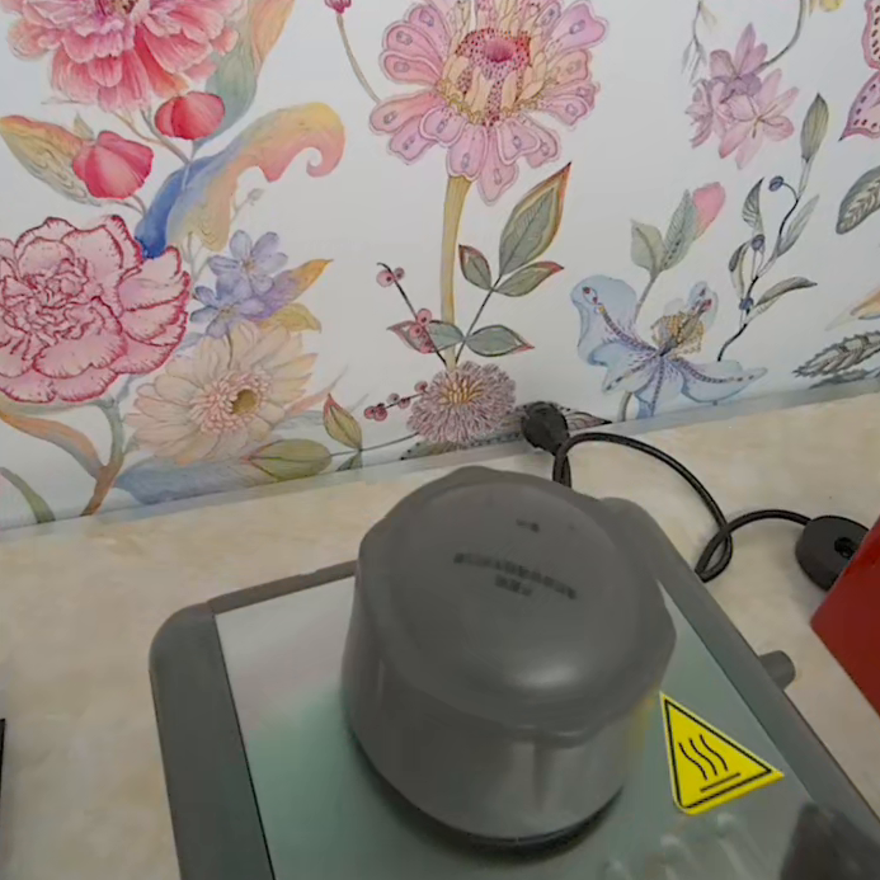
the round lid camera distance:
7.3 inches
the round lid grip opening:
2.8 inches
